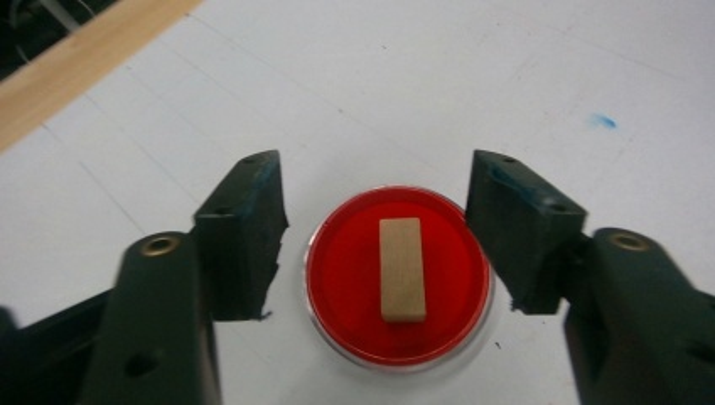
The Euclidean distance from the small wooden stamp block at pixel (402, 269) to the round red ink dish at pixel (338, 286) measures 3.6 cm.
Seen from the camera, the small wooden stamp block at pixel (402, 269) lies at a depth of 12.8 cm.
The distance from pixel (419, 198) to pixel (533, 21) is 14.4 cm.
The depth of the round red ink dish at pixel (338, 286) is 15.3 cm.
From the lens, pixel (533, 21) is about 22.0 cm away.
